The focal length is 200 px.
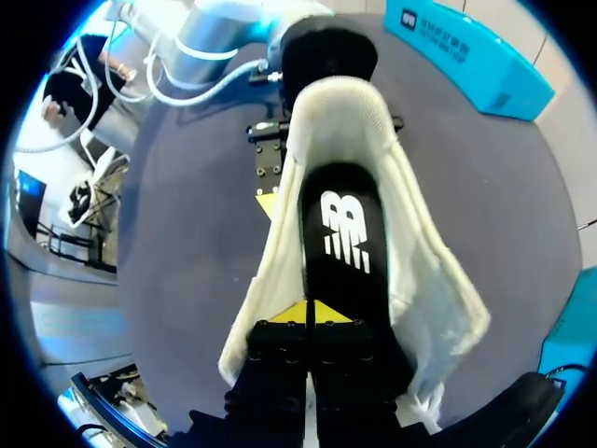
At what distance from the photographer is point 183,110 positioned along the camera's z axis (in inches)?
10.02

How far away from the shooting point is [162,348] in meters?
0.160

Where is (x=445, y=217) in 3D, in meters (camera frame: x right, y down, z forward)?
(0.136, -0.013, 0.165)

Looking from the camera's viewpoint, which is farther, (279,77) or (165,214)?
(165,214)

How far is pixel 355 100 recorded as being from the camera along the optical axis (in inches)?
2.72

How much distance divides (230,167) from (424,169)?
21.6 cm

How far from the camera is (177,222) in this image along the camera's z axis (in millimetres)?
196

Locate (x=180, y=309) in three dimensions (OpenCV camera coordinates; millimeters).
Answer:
(-147, 89, 171)

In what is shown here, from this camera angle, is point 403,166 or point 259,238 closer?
point 403,166

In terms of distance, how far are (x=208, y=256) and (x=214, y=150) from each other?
13.3 cm

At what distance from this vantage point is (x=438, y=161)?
180 millimetres

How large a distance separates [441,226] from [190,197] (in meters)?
0.279

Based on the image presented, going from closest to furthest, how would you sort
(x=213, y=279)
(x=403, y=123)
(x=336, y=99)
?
(x=336, y=99) → (x=403, y=123) → (x=213, y=279)

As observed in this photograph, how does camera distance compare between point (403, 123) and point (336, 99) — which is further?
point (403, 123)

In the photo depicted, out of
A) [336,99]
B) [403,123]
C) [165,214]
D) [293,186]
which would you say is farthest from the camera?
[165,214]

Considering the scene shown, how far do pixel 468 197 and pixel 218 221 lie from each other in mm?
276

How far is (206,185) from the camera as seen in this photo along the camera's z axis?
0.203 m

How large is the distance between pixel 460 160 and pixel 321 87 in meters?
0.211

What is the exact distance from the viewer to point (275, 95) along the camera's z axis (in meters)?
0.227

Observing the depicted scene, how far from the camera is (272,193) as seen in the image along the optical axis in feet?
0.428

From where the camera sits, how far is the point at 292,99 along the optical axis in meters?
0.135

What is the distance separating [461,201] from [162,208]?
36.2cm

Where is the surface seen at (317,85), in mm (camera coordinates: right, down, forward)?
(2, -59, 64)
